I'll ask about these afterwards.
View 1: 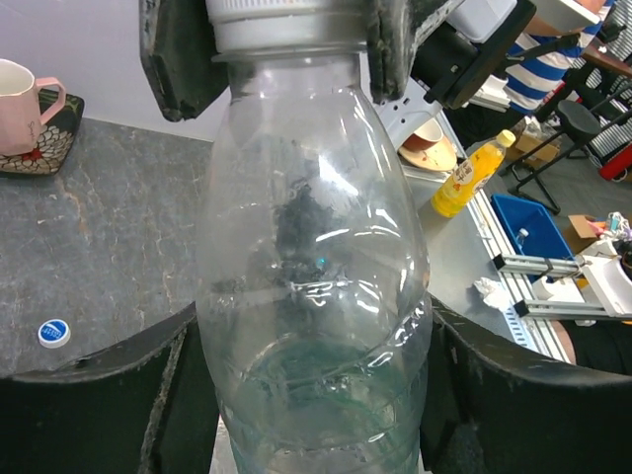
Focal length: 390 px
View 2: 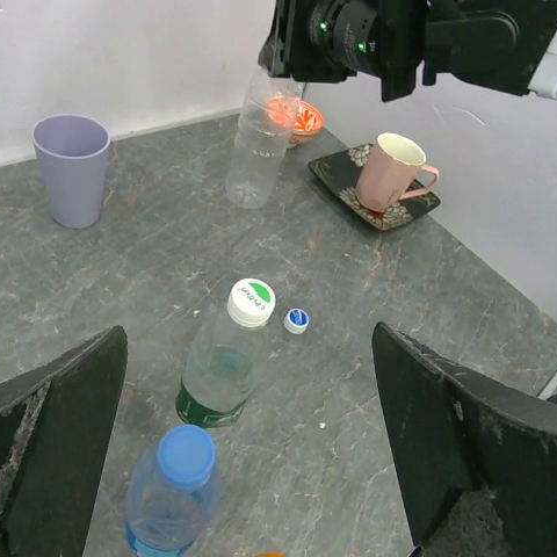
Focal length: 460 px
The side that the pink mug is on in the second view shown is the right.
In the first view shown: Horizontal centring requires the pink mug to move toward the right.
